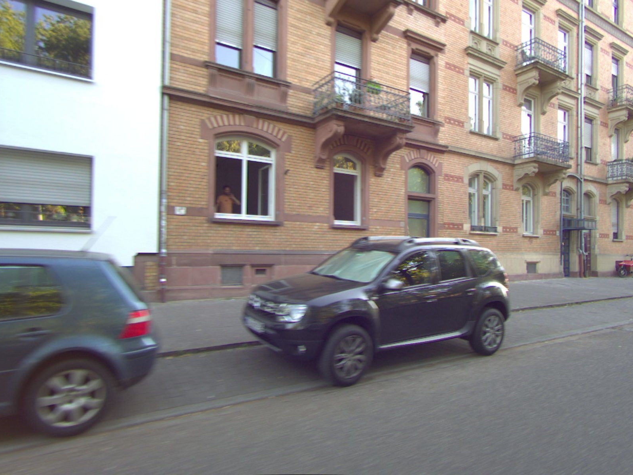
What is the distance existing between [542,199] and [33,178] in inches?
730

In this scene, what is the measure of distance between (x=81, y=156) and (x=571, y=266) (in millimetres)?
20300

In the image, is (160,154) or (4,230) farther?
(160,154)

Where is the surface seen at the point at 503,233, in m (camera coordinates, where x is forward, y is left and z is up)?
(15.95, -7.55, 0.16)

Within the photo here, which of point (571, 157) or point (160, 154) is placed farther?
point (571, 157)

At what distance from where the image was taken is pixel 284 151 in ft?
34.5

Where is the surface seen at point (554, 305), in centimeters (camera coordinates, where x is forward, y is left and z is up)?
(1013, -608, -167)

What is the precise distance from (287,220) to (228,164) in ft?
20.2

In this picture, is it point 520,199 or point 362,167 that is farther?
point 520,199

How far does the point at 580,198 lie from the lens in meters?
19.9

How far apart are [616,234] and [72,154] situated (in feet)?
83.2

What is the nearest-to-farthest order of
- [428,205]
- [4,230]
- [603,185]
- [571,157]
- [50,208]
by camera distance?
[4,230]
[50,208]
[428,205]
[571,157]
[603,185]

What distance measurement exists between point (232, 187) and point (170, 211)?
723 cm

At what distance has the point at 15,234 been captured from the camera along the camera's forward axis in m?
7.21

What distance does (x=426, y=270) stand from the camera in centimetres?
539

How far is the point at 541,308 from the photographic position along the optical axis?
9.66 meters

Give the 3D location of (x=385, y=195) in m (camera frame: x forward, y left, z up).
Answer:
(12.48, -2.21, 1.28)

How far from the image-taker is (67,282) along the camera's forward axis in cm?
319

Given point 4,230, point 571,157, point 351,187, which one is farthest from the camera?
point 571,157

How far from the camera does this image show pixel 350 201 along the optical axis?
15174 millimetres

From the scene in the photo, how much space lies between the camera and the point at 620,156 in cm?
2175

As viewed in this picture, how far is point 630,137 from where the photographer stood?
22490 mm

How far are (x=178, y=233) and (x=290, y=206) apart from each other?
10.1 feet
